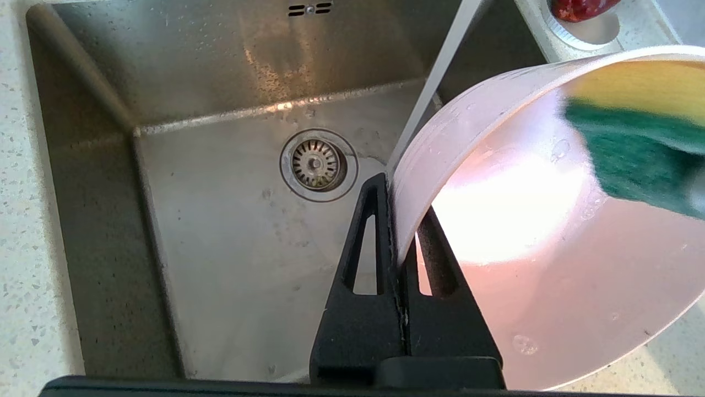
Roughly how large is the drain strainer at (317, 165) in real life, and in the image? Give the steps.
Physical span ≈ 11.5 cm
Edge pixels: (280, 165), (357, 165)
Span in the image = 357 - 280 = 77 px
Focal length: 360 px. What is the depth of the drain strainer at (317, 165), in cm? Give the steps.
Depth = focal length · physical span / span in the image = 360 · 11.5 / 77 = 53.8 cm
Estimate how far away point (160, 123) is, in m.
0.488
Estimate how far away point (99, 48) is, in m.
0.352
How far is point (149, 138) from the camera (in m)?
0.487
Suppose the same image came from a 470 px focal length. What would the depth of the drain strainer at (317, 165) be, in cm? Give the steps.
Depth = focal length · physical span / span in the image = 470 · 11.5 / 77 = 70.2 cm
